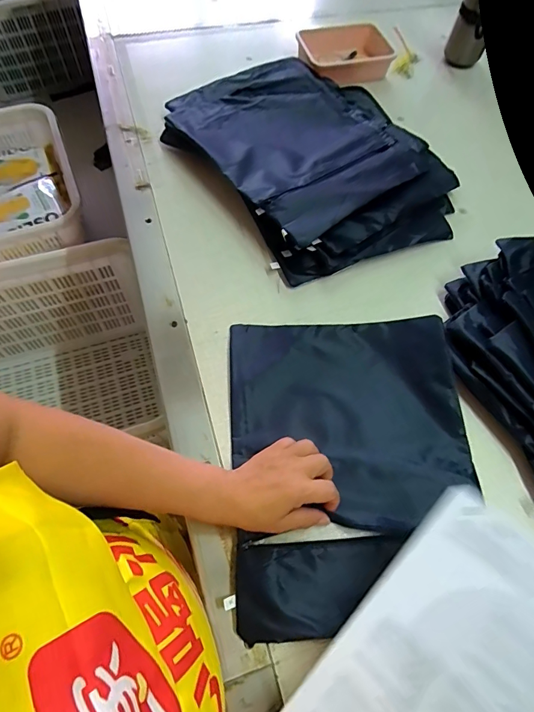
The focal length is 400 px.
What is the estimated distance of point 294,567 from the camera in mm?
391

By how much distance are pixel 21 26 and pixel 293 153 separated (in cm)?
176.7

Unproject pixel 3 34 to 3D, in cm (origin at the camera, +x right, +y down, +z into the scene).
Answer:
(-105.3, -128.4, 158.3)

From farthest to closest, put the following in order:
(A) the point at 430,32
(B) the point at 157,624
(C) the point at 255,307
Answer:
(A) the point at 430,32 > (C) the point at 255,307 > (B) the point at 157,624

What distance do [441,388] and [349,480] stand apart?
160 mm

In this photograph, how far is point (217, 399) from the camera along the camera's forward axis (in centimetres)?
47.9

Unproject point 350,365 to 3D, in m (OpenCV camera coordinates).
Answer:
(0.104, 0.012, 0.496)

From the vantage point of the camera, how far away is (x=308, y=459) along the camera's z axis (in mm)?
414

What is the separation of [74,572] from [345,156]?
0.63 m

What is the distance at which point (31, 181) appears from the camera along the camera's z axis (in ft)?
4.13

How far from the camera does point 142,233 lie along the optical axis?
59.0 centimetres

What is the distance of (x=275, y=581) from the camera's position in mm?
388

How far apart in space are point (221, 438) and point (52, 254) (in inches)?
33.98

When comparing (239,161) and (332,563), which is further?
(239,161)

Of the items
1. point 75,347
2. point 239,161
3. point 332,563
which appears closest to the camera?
point 332,563

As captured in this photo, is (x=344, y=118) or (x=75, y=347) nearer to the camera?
(x=344, y=118)

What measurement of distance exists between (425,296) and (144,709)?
1.731 ft

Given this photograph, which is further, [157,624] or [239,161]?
[239,161]

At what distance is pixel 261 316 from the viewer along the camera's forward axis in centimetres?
53.0

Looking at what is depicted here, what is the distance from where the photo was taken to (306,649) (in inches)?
14.86

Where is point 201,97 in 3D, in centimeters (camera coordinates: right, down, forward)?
(-11.1, -44.0, 67.3)

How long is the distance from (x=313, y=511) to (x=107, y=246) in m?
0.96

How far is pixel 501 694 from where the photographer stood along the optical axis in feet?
0.93
